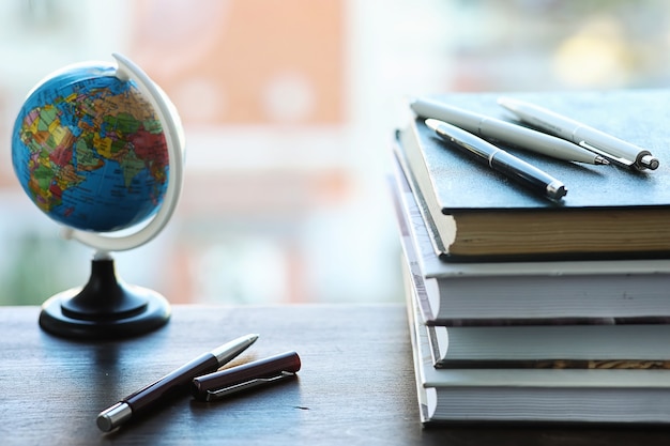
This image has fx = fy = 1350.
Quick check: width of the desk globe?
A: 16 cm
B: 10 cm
B: 10 cm
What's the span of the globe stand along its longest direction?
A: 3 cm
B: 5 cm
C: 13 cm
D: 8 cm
D: 8 cm
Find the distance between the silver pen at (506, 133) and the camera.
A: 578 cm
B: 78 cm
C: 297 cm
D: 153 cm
B: 78 cm
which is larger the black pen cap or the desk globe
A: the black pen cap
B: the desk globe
B: the desk globe
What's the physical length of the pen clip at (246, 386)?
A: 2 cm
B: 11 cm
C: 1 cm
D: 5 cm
D: 5 cm
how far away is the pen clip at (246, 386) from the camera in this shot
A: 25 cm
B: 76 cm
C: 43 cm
B: 76 cm
